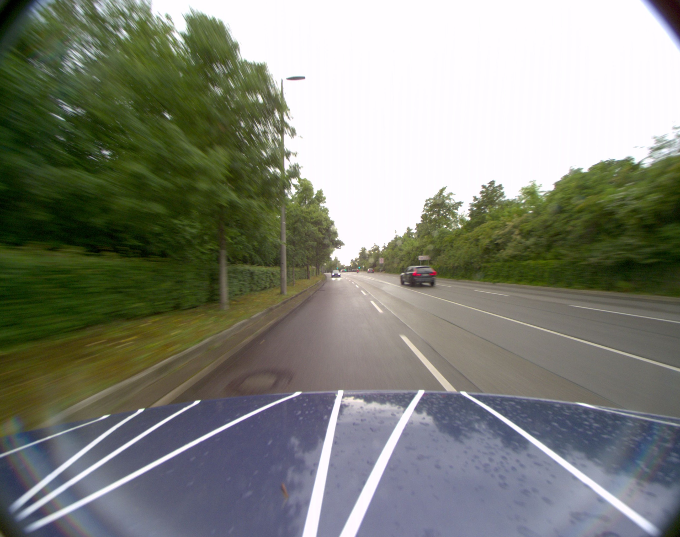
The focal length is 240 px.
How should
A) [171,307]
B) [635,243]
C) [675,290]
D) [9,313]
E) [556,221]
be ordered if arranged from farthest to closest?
[556,221] > [635,243] > [675,290] > [171,307] > [9,313]

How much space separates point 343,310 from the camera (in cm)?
961

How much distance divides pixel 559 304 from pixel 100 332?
13.6 m

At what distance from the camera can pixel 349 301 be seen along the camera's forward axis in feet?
40.2

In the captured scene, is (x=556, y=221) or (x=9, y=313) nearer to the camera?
(x=9, y=313)

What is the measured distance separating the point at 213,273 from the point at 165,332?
119 inches

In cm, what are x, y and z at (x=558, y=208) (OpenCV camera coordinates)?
(1337, -388, 1469)

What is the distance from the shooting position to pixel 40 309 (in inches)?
129

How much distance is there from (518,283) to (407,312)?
1136cm

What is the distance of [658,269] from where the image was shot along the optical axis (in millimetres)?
8911

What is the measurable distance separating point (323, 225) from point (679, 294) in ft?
69.7

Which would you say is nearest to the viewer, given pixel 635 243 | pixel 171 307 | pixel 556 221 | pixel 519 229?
pixel 171 307

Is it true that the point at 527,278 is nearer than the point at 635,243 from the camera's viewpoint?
No

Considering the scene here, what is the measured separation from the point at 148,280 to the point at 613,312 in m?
12.9

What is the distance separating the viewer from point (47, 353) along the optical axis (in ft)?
11.0

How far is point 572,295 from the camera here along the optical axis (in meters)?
11.1

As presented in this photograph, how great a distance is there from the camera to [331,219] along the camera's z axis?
26.7 m

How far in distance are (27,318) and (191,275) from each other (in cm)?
335

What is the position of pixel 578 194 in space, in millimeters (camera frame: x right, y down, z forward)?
(13576, -4406, 13684)

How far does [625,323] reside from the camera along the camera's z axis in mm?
6158

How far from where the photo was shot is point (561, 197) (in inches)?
554

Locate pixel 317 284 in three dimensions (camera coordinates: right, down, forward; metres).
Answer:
(-2.26, 1.24, 22.07)

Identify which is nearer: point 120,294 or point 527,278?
point 120,294
